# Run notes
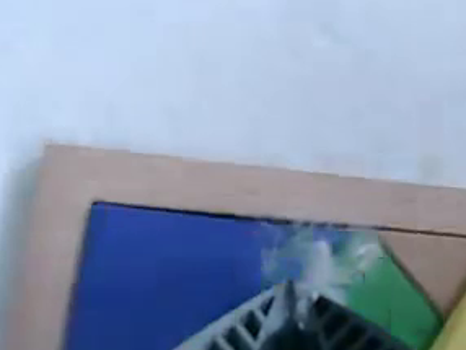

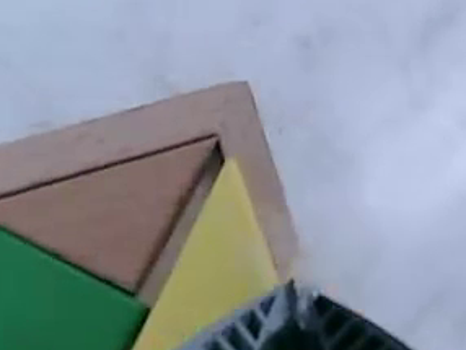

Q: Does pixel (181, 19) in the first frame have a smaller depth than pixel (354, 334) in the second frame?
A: Nope.
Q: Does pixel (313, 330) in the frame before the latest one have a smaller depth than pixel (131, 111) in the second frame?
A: Yep.
